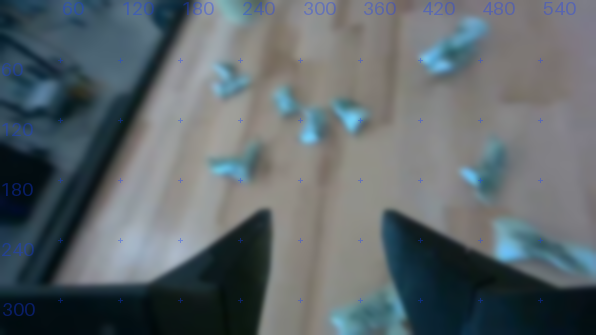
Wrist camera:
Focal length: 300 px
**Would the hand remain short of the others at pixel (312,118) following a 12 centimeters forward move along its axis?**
Yes.

